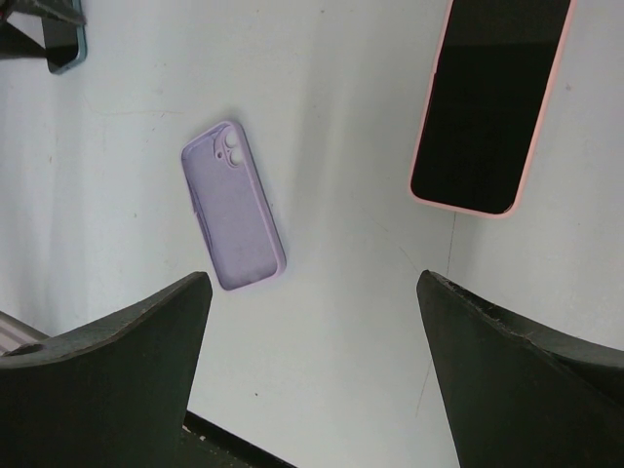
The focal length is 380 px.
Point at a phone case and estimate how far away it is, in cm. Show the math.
Location: (230, 207)
Endpoints: (206, 131), (256, 282)
Size in the image = sqrt((256 - 206)^2 + (282 - 131)^2) = 159 px
Physical size ≈ 15.5 cm
Depth = focal length * physical size / size in the image = 380 * 15.5 / 159 = 37.0 cm
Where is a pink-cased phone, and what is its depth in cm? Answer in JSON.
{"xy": [538, 122], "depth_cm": 23.6}
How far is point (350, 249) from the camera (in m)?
0.313
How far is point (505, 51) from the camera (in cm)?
24.3
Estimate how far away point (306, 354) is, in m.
0.337
